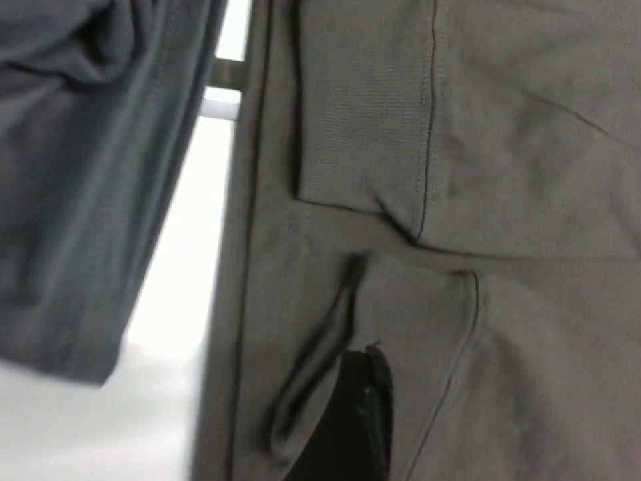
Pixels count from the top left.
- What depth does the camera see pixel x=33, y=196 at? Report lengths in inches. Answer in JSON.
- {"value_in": 6.9}
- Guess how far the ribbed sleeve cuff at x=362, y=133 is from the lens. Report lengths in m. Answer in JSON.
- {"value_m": 0.220}
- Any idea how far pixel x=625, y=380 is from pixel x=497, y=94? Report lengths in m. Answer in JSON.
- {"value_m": 0.132}
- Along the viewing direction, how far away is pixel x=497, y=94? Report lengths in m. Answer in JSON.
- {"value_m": 0.240}
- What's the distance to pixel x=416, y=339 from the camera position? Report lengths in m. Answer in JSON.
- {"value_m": 0.225}
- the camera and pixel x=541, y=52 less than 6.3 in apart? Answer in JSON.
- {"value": false}
